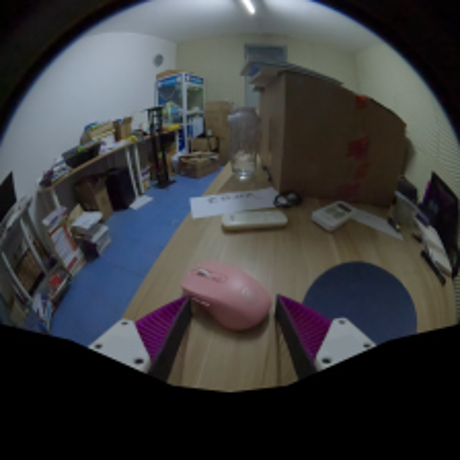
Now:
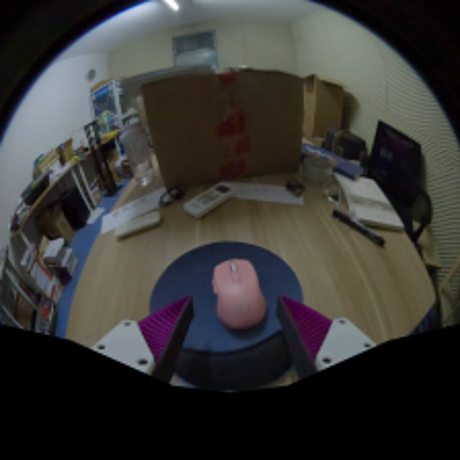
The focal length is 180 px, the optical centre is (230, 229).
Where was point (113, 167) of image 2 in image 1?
[170, 160]
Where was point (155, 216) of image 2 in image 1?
[281, 216]
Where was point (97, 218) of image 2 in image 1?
[143, 206]
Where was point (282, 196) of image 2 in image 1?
[388, 229]
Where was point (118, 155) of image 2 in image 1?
[175, 149]
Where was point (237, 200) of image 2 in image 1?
[356, 223]
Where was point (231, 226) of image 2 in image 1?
[361, 248]
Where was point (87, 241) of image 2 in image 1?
[126, 224]
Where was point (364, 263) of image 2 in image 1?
[437, 296]
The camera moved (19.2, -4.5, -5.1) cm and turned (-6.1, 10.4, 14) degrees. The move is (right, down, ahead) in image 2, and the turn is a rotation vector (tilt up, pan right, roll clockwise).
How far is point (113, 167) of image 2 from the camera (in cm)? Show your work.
Same point in image 1: (170, 160)
Lens distortion: too large to triangulate
Estimated depth ≈ 228.1 cm
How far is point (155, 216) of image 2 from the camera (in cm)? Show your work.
Same point in image 1: (281, 216)
Lens distortion: too large to triangulate
Estimated depth ≈ 38.4 cm
